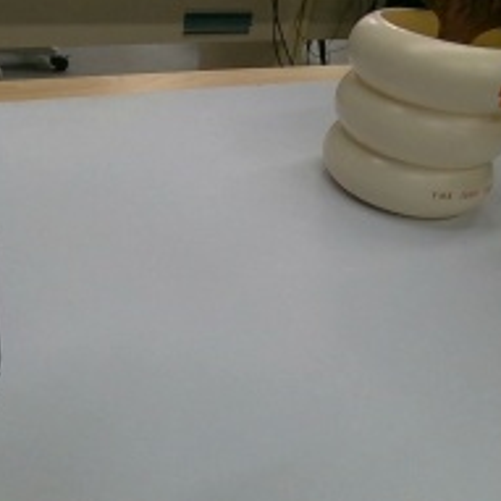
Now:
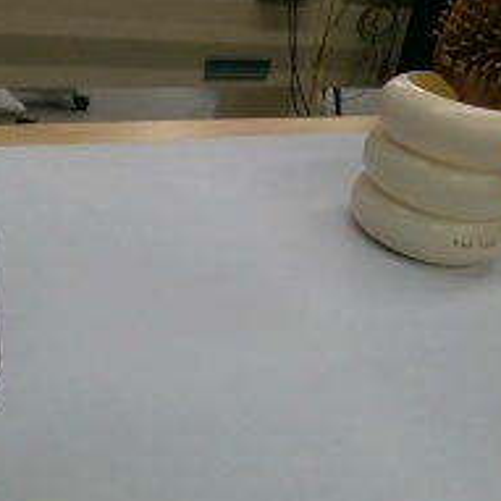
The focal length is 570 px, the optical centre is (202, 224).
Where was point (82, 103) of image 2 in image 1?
[61, 64]
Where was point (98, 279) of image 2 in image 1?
[47, 245]
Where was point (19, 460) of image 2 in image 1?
out of view
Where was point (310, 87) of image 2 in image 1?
[294, 40]
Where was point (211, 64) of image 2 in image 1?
[190, 18]
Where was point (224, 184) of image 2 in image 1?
[190, 139]
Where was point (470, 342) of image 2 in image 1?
[449, 299]
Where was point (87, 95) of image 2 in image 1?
[66, 55]
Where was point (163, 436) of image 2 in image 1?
[110, 415]
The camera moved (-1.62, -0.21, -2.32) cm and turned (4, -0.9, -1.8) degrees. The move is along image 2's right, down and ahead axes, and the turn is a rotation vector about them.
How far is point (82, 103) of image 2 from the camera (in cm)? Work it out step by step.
Match in image 1: (61, 64)
Lens distortion: small
With the camera's turn undone = (61, 64) rotated by (-4, 0.9, 1.8) degrees = (77, 103)
Disparity in x = 77 - 82 = -5 px, too small to triangulate
Estimated depth ≈ 213.5 cm
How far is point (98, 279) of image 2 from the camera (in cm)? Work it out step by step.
Match in image 1: (47, 245)
Lens distortion: small
With the camera's turn undone = (47, 245) rotated by (-4, 0.9, 1.8) degrees = (55, 280)
Disparity in x = 55 - 98 = -43 px
Pixels from centre = 55 - 202 = -147 px
Depth = (focal length · move right - pixels from centre · move ahead) / disparity = (570 · (-1.62) - (-147) · (-2.32)) / (-43) = (-923.4 - 341.04) / (-43) = -1264.44 / (-43) = 29.4 cm
